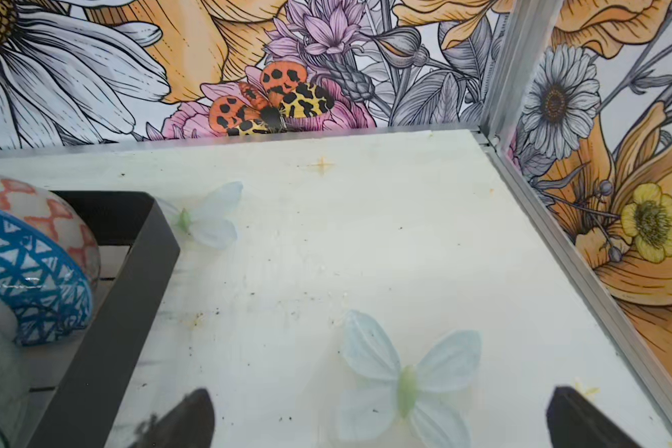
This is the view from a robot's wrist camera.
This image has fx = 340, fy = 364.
Is the blue-patterned bowl @ 23,263 inside 40cm of the manipulator's finger tips?
1. Yes
2. No
1

